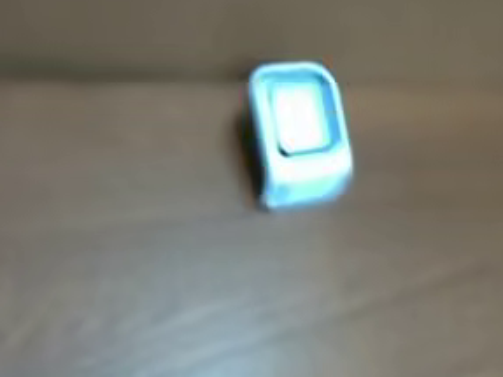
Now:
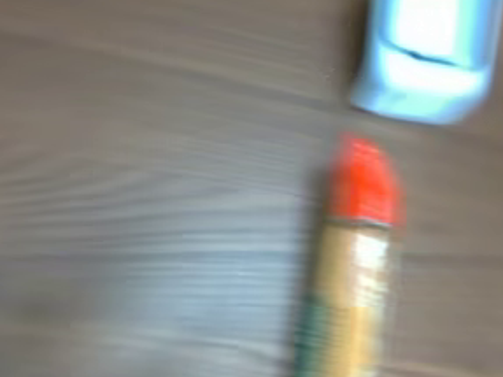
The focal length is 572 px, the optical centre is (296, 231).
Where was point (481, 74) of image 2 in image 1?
[344, 151]
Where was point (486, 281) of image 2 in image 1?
[411, 315]
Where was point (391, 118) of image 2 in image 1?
[291, 209]
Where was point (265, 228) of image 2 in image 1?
[216, 333]
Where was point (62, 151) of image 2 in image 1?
[24, 323]
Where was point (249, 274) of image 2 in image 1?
[215, 375]
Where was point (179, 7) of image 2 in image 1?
[90, 174]
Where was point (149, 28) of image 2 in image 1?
[70, 198]
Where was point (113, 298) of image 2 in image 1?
out of view
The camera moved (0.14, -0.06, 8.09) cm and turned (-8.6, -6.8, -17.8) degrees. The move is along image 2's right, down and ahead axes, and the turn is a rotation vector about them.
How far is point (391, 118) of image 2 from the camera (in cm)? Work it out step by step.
Match in image 1: (291, 209)
Lens distortion: small
With the camera's turn undone = (291, 209) rotated by (8.6, 6.8, 17.8) degrees = (379, 133)
Parallax in y = 133 - 118 = 15 px
Pixels from centre = 133 - 231 = -98 px
Depth = (focal length * move down - pixels from centre * move ahead) / parallax = (572 * (-0.06) - (-98) * 8.09) / 15 = (-34.32 - (-792.82)) / 15 = 758.5 / 15 = 50.6 cm
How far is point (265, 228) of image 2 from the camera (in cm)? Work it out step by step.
Match in image 1: (216, 333)
Lens distortion: small
With the camera's turn undone = (216, 333) rotated by (8.6, 6.8, 17.8) degrees = (270, 229)
Parallax in x = 270 - 265 = 5 px, too small to triangulate
Depth ≈ 45.8 cm
